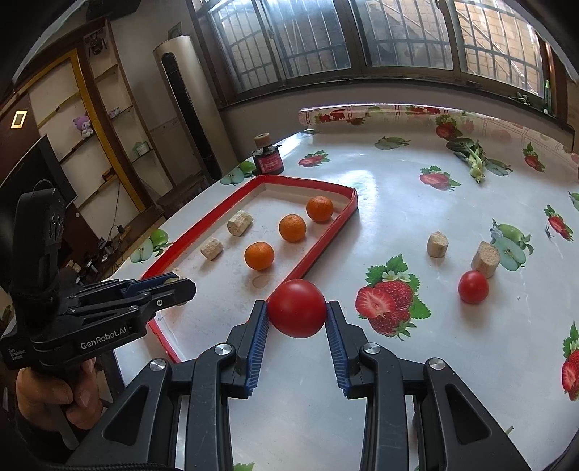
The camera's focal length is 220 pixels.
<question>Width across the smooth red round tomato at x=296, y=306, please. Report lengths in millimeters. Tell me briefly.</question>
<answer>The smooth red round tomato at x=296, y=306 is approximately 32 millimeters in width.</answer>
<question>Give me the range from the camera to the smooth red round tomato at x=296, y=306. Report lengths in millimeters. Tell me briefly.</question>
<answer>The smooth red round tomato at x=296, y=306 appears at a camera distance of 109 millimeters.</answer>
